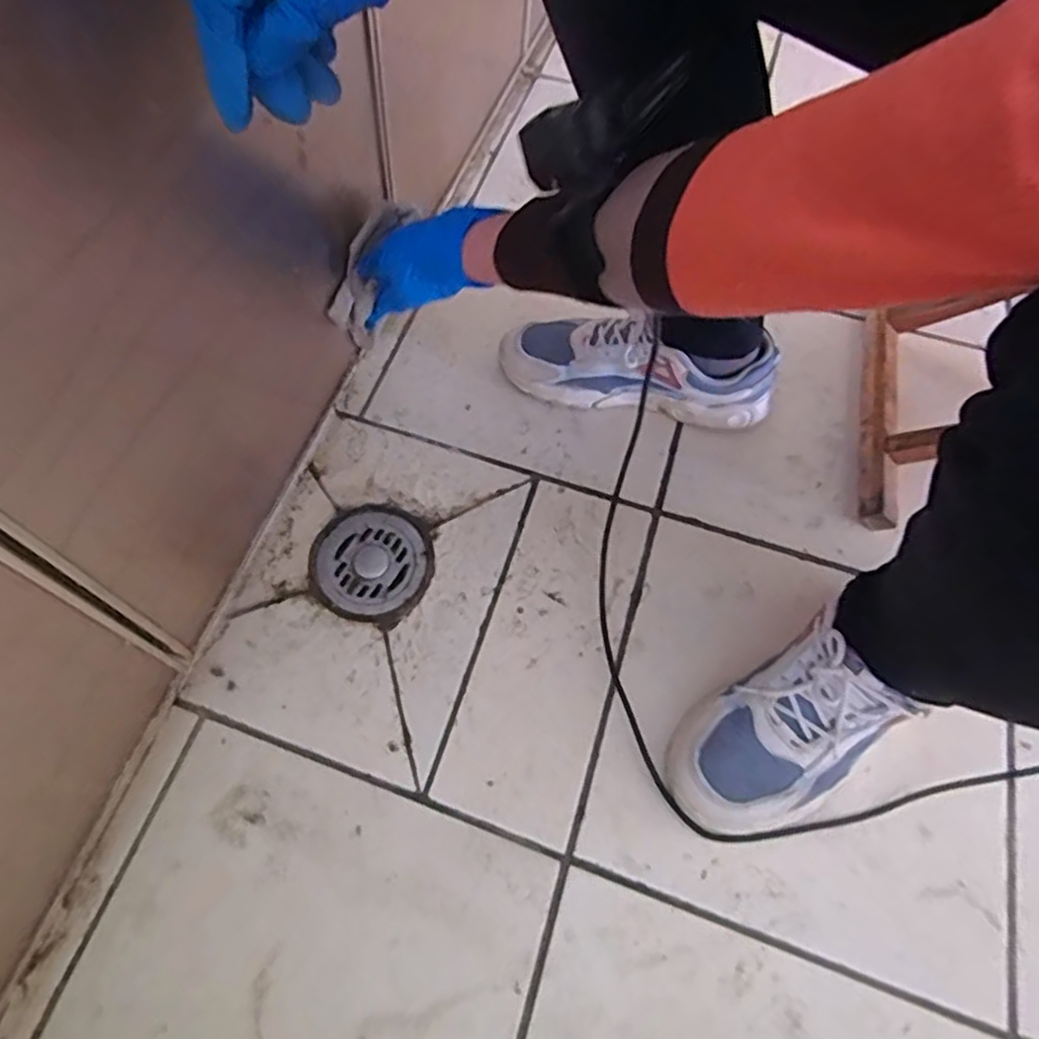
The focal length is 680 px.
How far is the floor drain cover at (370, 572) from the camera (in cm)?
62.6
